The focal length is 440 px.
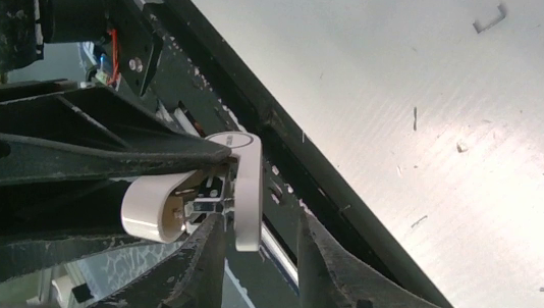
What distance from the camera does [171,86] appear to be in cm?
39.6

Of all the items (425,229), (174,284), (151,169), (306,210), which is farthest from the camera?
(306,210)

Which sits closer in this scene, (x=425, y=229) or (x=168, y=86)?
(x=425, y=229)

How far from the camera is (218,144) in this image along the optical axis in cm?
17.2

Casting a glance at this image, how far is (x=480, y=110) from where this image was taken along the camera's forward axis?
0.694 feet

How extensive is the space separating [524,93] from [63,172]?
0.635ft

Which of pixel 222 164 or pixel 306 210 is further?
pixel 306 210

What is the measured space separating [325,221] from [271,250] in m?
0.06

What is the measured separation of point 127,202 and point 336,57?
0.16m

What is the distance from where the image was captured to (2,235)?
15.9cm

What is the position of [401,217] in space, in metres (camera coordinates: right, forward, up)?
(0.076, 0.256, -0.037)

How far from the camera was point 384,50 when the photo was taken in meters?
0.24

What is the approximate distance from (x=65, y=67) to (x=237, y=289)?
36.3 cm

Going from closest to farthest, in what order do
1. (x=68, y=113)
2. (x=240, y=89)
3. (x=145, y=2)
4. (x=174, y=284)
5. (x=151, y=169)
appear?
(x=174, y=284), (x=151, y=169), (x=68, y=113), (x=240, y=89), (x=145, y=2)

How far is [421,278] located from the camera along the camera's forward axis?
25.8 centimetres

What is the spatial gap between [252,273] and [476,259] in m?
0.19

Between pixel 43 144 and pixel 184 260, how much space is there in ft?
0.27

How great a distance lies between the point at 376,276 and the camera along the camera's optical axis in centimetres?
9.2

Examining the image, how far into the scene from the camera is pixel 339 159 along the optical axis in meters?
0.28

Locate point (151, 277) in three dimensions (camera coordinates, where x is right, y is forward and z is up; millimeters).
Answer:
(-25, 89, -26)

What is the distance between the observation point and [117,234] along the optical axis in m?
0.16

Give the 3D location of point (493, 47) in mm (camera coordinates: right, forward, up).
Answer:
(101, 201, 48)

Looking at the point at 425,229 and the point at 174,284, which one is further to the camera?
the point at 425,229
